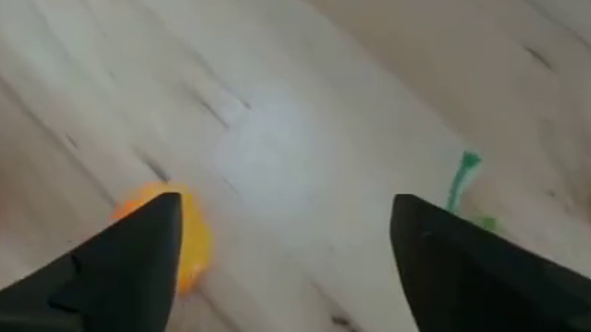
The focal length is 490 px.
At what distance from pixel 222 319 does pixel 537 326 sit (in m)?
0.10

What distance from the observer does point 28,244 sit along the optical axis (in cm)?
14.6

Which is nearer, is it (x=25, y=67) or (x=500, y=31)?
(x=25, y=67)

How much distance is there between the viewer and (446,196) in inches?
6.70

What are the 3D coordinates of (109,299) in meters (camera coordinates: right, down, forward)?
(-0.025, 0.018, 0.064)

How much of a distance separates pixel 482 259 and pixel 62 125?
0.432 feet

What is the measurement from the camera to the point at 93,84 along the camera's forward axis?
15.9 cm

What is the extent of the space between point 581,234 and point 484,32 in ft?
0.25

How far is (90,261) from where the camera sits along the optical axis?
0.07 m

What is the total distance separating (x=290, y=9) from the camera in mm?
176

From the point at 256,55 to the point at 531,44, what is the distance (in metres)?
0.10

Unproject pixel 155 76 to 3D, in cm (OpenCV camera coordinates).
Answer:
(-4.8, -3.0, 16.3)

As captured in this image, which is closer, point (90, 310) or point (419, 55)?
point (90, 310)

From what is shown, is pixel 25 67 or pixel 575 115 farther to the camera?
pixel 575 115

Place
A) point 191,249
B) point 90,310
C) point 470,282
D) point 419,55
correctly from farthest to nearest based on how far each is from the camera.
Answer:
point 419,55 > point 191,249 > point 470,282 > point 90,310

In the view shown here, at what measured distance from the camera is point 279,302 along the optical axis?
155 millimetres

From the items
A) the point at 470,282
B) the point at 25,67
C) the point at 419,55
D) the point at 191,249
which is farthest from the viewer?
the point at 419,55

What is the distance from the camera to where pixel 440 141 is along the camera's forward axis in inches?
6.84

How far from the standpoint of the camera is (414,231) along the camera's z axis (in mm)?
98

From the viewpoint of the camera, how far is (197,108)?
0.16m

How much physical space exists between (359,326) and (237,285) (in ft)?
0.13

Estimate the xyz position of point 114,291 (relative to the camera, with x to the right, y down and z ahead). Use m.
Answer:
(-0.025, 0.017, 0.066)

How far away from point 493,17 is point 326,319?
12.4 centimetres
